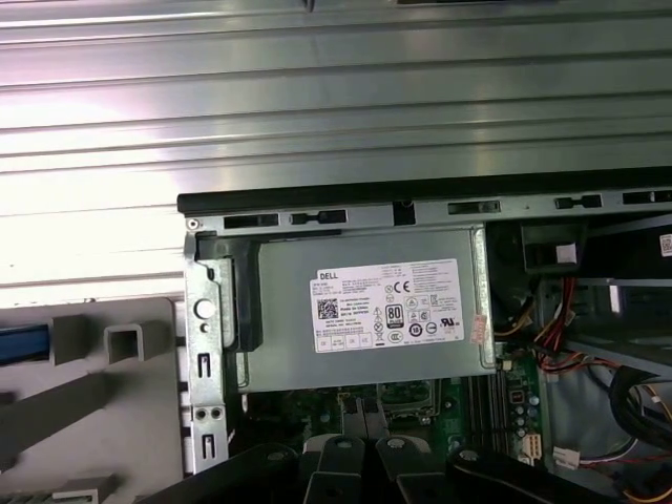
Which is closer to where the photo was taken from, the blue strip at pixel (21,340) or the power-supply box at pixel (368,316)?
The power-supply box
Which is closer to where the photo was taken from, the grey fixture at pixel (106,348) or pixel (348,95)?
The grey fixture at pixel (106,348)
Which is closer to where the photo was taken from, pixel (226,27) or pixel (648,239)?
Pixel (648,239)
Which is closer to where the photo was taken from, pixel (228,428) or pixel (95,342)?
Pixel (228,428)
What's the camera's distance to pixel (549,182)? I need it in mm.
209 mm
